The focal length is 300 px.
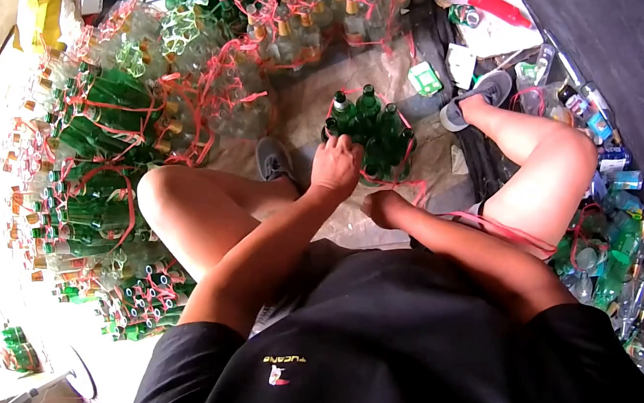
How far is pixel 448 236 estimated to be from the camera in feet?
1.417

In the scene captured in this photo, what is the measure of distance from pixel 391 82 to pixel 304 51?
0.292 meters

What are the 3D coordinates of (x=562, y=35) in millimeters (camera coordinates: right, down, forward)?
(843, -565, 679)

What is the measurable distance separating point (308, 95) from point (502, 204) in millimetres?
679

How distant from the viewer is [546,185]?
0.392 meters

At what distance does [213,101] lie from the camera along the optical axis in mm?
720

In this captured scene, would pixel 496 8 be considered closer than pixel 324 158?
No

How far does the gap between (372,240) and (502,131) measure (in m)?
0.482

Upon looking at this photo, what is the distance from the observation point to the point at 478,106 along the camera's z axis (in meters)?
0.692

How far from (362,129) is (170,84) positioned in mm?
600

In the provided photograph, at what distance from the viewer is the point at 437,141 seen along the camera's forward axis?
2.803ft

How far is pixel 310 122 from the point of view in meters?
0.902

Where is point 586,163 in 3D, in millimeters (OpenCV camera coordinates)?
(438, -48, 353)

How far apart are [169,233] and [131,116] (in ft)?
1.336

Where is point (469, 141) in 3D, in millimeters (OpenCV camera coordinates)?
(454, -178, 836)

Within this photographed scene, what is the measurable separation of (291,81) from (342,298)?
31.44 inches

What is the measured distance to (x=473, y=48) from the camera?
0.820 meters

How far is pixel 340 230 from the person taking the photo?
899 mm

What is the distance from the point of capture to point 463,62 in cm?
82.9
